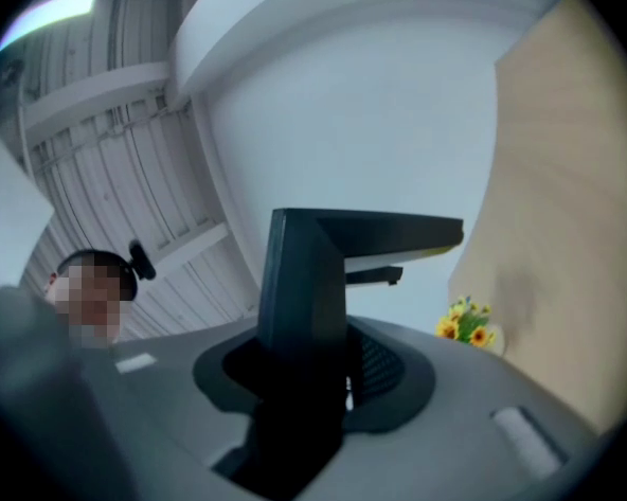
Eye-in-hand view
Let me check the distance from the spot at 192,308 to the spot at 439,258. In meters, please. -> I get 2.403m.
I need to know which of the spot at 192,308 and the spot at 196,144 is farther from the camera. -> I think the spot at 192,308.
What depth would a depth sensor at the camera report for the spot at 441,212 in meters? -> Maybe 0.582m.
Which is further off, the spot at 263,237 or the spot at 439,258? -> Looks like the spot at 263,237.
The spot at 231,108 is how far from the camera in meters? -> Estimated at 0.784m.
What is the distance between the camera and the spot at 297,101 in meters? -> I'd estimate 0.601m.
